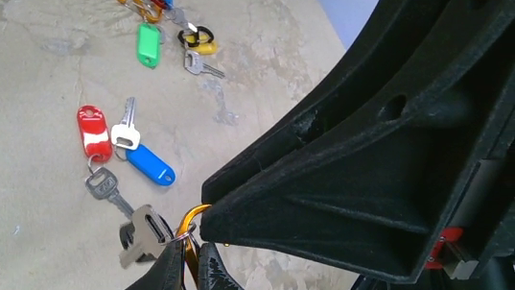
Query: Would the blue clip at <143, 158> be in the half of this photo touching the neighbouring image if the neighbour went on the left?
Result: Yes
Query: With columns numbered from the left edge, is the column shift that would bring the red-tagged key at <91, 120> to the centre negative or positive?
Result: Positive
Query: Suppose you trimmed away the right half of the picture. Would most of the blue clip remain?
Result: Yes
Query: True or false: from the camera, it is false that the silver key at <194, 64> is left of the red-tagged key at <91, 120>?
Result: True
